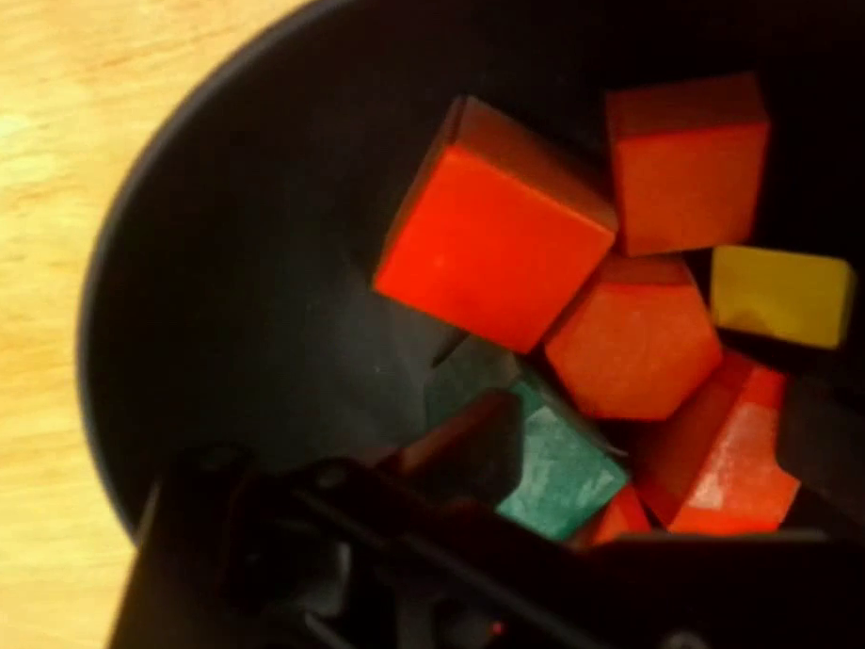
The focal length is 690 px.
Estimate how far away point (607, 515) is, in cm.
16.5
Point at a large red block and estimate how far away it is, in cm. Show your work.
Pixel: (631, 341)
Endpoints: (575, 401), (693, 279)
Size in the image = sqrt((693 - 575)^2 + (401 - 279)^2) = 170 px
Actual size: about 4.1 cm
Depth = focal length * actual size / size in the image = 690 * 4.1 / 170 = 16.6 cm
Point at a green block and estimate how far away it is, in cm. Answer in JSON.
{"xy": [572, 480], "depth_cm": 16.5}
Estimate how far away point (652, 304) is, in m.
0.154
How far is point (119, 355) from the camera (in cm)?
12.4
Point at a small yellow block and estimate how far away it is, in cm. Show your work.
Pixel: (781, 292)
Endpoints: (775, 338), (786, 253)
Size in the image = sqrt((786 - 775)^2 + (338 - 253)^2) = 86 px
Actual size: about 1.9 cm
Depth = focal length * actual size / size in the image = 690 * 1.9 / 86 = 15.2 cm
